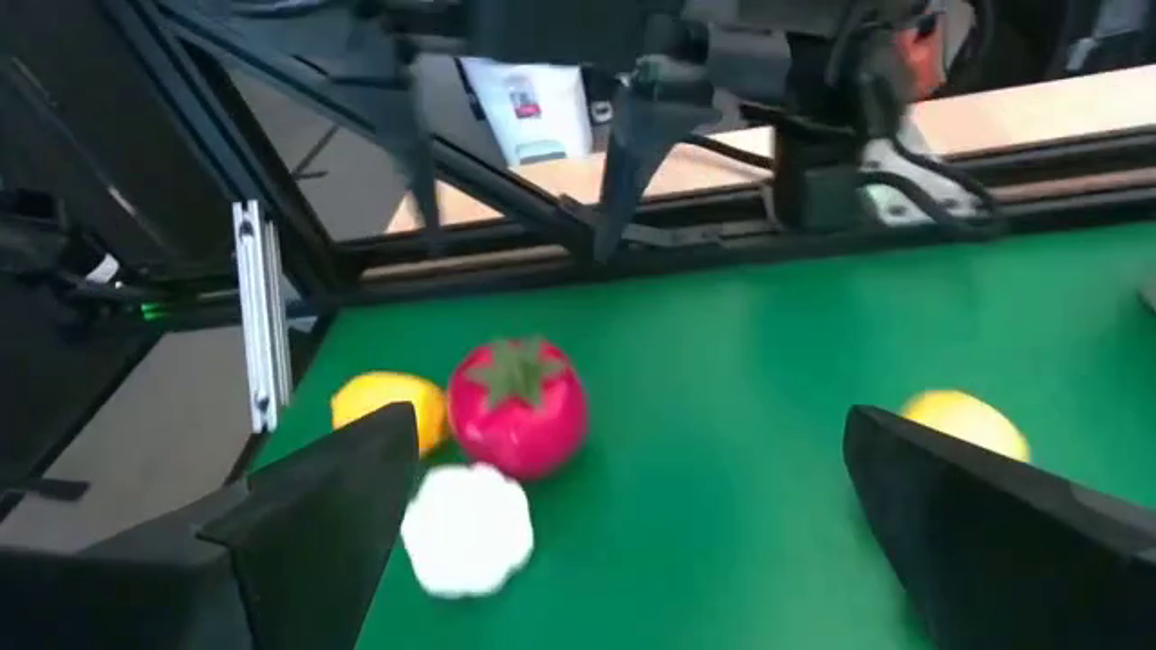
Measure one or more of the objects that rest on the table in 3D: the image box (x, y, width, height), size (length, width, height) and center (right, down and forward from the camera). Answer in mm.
- red tomato: [448, 339, 141, 141]; [61, 50, 67]; [-25, 52, 287] mm

